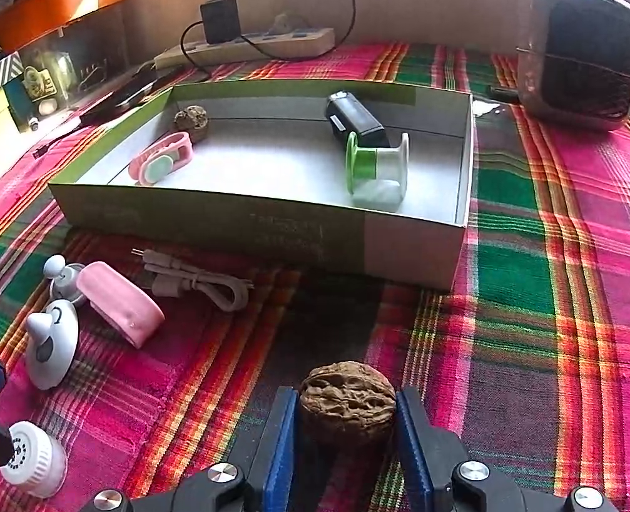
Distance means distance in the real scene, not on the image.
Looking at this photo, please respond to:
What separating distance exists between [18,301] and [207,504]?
0.659 ft

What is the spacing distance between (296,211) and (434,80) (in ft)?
0.943

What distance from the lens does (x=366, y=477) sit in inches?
4.13

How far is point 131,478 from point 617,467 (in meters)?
0.175

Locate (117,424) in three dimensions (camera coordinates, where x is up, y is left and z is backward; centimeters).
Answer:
(-6.2, 7.8, -12.5)

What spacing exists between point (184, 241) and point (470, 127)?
0.542 ft

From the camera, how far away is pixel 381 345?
0.140m

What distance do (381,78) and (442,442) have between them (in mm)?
359

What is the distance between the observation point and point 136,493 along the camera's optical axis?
10.5 centimetres

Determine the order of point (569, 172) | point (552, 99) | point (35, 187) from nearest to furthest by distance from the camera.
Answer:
point (569, 172) < point (552, 99) < point (35, 187)

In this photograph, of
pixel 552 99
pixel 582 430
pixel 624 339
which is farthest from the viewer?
pixel 552 99

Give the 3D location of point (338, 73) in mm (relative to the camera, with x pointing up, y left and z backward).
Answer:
(191, -22, -370)

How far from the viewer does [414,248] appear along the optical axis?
0.145 meters

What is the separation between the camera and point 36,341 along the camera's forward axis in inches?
5.19

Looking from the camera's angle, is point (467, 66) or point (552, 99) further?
point (467, 66)

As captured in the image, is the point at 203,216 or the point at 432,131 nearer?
the point at 203,216

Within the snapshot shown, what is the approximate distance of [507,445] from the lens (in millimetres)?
105

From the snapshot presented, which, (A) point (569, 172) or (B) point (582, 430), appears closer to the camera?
(B) point (582, 430)

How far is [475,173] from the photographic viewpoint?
22.0 centimetres

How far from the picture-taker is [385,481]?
10.3cm

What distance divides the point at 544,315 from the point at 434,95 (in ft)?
0.533

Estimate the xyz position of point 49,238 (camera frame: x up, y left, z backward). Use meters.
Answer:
(0.018, 0.184, -0.221)

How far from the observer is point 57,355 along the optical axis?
0.129 m
